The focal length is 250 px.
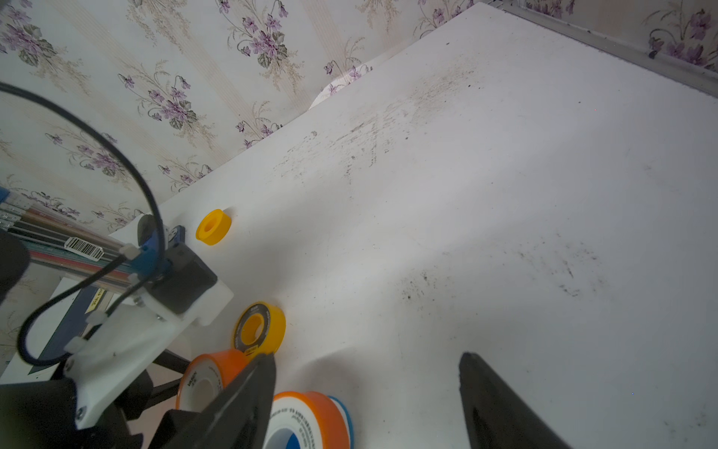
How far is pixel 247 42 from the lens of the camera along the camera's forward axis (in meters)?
0.477

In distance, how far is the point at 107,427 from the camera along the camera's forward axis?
157 mm

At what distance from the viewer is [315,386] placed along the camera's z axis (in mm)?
217

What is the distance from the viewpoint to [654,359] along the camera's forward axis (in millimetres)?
143

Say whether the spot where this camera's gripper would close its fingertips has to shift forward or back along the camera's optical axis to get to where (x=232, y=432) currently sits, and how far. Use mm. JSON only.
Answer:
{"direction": "back", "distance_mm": 27}

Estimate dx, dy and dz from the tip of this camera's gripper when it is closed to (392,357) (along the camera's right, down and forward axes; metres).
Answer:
(0.025, 0.050, 0.108)

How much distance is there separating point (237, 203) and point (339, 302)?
0.299 m

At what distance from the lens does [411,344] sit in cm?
20.2

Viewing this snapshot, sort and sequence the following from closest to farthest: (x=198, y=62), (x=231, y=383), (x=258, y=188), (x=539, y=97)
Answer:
1. (x=231, y=383)
2. (x=539, y=97)
3. (x=258, y=188)
4. (x=198, y=62)

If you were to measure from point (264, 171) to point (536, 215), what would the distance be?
0.417 meters

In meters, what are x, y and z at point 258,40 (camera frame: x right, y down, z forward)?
(-0.196, -0.323, 0.479)

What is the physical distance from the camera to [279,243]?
0.337 m

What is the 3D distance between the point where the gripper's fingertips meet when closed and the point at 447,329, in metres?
0.124

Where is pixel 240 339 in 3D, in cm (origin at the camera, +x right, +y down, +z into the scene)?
(-12.3, 11.0, 25.6)

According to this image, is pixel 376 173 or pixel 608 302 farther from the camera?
pixel 376 173

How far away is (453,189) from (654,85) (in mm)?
194

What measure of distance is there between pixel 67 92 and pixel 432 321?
2.436 ft

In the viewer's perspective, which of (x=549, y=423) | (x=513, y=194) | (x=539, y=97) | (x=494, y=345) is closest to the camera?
(x=549, y=423)

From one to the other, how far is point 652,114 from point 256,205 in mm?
470

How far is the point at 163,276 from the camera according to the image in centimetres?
17.6

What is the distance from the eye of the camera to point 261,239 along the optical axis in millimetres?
359

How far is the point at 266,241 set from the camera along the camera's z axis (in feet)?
1.150

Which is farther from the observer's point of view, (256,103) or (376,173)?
(256,103)

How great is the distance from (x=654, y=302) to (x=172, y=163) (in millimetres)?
790

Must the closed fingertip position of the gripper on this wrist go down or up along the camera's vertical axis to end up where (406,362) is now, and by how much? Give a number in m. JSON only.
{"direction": "down", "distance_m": 0.051}

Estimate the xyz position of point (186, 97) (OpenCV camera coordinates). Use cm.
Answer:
(-35.9, -24.1, 51.7)

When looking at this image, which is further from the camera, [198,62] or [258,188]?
[198,62]
